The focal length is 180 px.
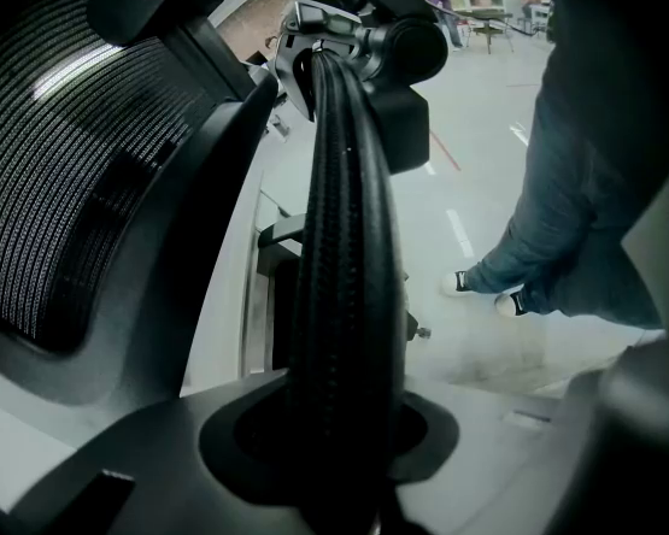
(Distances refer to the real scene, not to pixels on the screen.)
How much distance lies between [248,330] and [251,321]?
0.041m

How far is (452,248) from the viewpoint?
98.4 cm

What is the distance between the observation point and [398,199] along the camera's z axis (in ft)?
4.105

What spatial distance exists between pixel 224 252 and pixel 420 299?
102.9 centimetres

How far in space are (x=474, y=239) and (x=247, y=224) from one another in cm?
120.7

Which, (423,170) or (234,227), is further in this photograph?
(423,170)

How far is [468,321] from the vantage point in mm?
817

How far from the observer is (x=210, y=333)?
582mm

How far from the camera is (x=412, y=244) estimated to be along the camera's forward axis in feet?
3.617

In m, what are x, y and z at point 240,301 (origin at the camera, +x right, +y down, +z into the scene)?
(-0.318, 0.115, 0.563)

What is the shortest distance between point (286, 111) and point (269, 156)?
1.662 meters

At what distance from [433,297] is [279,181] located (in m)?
2.051

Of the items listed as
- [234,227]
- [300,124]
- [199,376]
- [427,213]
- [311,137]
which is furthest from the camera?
[300,124]

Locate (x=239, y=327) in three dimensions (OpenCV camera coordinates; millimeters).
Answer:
(-307, 192, 524)

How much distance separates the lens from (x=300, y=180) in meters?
1.866

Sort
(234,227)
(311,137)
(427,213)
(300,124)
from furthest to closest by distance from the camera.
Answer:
(300,124), (311,137), (427,213), (234,227)

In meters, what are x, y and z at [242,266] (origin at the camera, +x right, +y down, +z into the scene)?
(-0.337, -0.005, 0.624)

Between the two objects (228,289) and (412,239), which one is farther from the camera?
(412,239)

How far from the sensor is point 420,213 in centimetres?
114.2

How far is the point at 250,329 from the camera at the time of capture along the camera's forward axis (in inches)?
23.07

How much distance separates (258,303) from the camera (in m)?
0.991

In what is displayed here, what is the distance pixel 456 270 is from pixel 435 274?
11.8cm

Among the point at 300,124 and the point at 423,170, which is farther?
the point at 300,124
